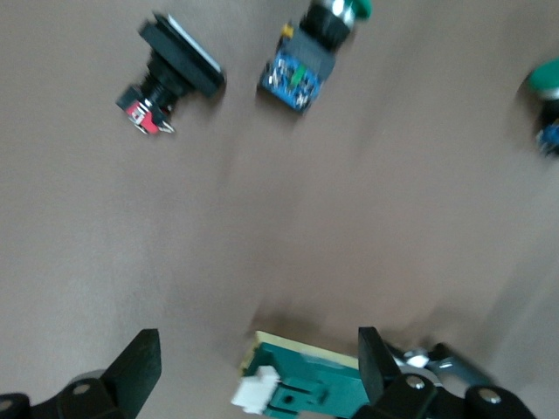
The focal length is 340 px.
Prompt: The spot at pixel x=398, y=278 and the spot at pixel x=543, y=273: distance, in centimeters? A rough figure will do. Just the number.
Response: 16

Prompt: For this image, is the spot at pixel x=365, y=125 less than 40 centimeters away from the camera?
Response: yes

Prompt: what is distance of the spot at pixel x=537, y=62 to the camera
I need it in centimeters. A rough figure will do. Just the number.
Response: 26

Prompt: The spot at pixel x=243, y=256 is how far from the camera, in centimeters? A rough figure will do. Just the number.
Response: 27

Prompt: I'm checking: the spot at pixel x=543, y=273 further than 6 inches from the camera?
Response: yes

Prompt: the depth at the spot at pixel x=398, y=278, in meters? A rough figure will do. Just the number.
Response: 0.30

